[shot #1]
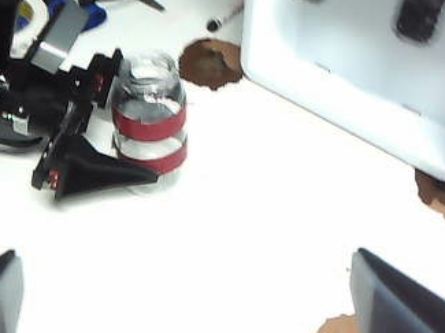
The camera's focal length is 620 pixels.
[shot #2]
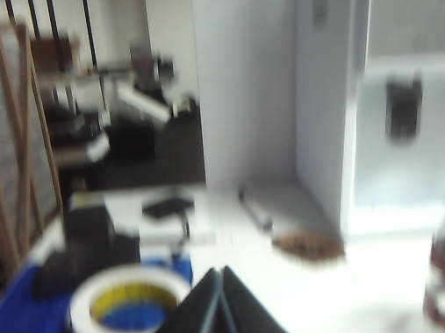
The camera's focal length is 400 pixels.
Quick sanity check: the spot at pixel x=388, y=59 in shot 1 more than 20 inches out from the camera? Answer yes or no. yes
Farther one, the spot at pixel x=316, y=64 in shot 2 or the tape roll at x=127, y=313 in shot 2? the spot at pixel x=316, y=64 in shot 2
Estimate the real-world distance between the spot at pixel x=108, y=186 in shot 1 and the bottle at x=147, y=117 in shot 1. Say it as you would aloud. three inches
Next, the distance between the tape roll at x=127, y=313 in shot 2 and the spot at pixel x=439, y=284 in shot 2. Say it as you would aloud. eleven inches
